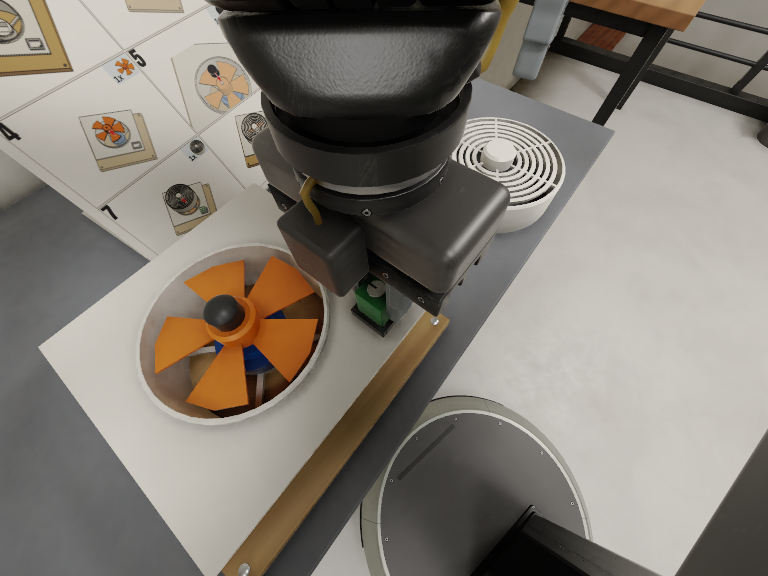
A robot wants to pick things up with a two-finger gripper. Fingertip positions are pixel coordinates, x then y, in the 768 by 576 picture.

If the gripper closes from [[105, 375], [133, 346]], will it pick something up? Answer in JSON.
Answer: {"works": false, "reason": "misses"}

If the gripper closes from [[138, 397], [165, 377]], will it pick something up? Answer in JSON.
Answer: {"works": true}

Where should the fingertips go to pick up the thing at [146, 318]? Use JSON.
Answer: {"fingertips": [[147, 417], [177, 385]]}

